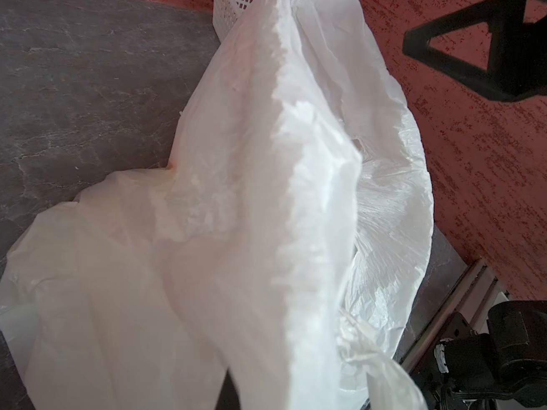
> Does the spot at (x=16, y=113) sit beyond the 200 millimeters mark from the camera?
Yes.
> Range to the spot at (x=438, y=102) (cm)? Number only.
64.2
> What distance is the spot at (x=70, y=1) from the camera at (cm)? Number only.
41.0
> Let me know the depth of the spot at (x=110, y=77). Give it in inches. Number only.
14.8
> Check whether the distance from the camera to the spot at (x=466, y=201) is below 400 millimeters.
No.
